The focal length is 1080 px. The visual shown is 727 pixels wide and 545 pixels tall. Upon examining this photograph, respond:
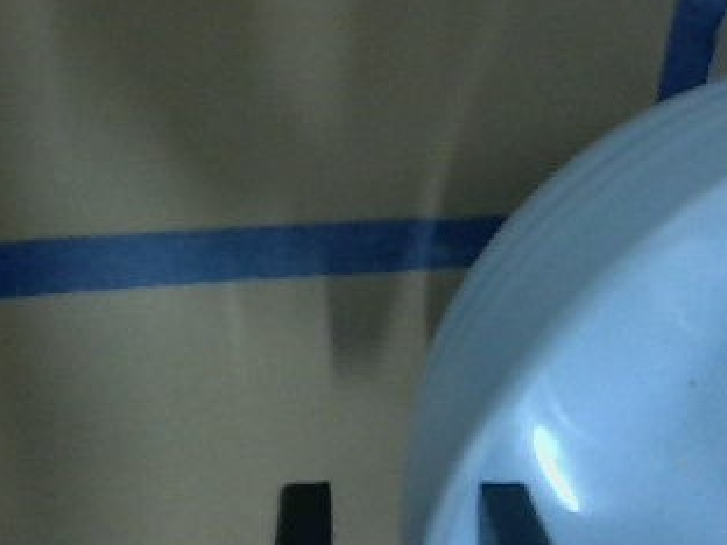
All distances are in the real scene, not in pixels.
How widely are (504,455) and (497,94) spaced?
0.059m

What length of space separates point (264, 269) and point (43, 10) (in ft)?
0.182

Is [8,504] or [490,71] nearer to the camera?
[490,71]

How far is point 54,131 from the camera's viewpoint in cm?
15.9

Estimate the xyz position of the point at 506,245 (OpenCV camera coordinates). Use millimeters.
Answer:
(20, -4, 155)

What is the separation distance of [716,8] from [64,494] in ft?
0.455

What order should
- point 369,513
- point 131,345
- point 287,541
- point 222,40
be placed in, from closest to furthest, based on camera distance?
1. point 287,541
2. point 222,40
3. point 131,345
4. point 369,513

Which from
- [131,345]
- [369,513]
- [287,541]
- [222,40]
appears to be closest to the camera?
[287,541]

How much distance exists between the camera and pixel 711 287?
0.180 m

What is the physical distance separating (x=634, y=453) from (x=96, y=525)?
3.79 inches

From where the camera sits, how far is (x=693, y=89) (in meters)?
0.172

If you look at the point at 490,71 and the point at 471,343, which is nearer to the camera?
the point at 471,343

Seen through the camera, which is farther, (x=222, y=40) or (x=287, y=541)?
(x=222, y=40)

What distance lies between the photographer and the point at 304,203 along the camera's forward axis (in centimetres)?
17.5

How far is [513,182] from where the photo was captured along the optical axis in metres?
0.182

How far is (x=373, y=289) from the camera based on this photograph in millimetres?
186

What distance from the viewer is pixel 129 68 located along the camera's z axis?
15.6cm

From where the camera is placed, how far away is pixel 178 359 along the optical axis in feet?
0.605

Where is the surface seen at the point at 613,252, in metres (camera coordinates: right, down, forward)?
(0.030, -0.003, 0.131)

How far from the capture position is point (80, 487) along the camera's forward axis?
7.62 inches

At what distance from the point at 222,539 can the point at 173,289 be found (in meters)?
0.055

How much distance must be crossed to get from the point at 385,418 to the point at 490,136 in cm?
5.7

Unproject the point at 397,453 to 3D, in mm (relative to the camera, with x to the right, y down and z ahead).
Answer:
(6, 33, 206)
